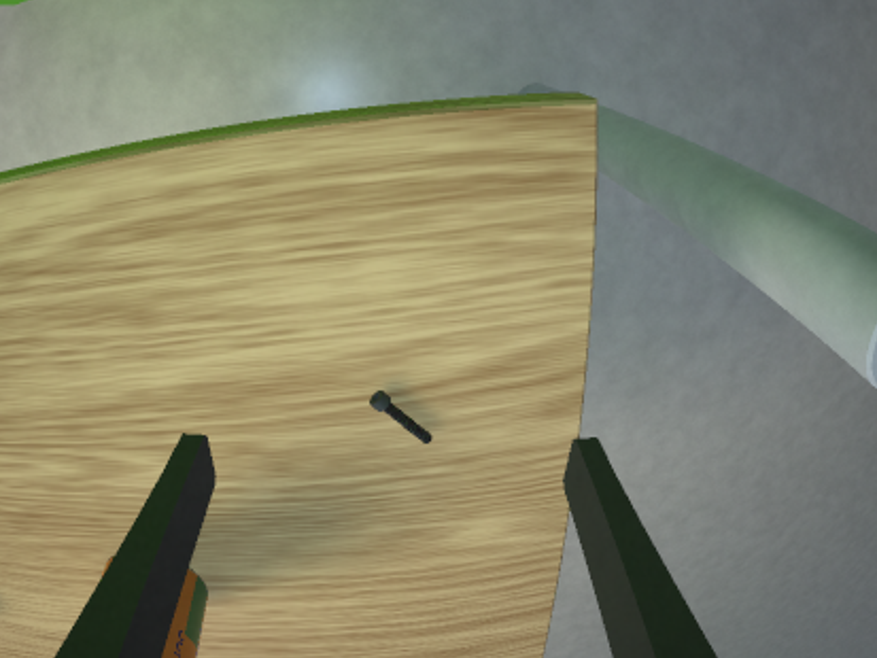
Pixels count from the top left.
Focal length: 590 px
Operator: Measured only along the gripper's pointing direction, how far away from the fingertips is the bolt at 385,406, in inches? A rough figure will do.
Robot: 5 in
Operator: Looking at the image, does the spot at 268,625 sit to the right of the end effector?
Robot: no
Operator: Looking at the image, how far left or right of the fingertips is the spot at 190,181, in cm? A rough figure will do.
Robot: left: 9 cm
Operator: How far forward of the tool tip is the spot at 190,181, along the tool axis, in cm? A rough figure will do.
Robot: 12 cm
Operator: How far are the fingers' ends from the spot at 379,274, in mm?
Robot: 128 mm
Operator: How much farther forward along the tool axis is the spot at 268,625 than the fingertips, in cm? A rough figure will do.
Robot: 12 cm
